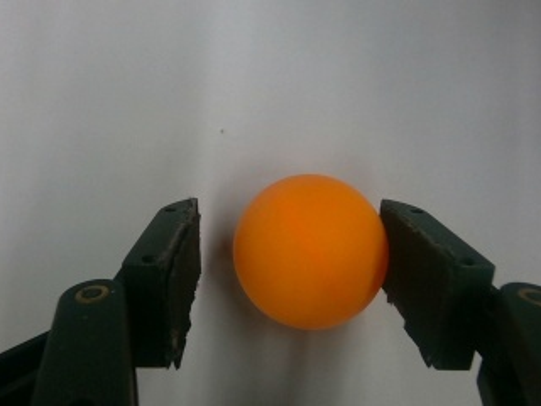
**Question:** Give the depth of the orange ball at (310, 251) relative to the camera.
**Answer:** 0.09 metres

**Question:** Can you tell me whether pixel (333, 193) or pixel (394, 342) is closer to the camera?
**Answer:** pixel (333, 193)

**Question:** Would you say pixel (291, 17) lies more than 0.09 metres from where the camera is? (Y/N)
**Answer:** Y

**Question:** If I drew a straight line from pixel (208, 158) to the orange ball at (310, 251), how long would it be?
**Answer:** 0.05 metres

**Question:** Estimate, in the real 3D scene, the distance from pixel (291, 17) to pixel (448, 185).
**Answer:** 0.08 metres

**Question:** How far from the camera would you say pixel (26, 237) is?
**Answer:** 0.11 metres

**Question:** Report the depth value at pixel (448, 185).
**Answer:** 0.12 metres

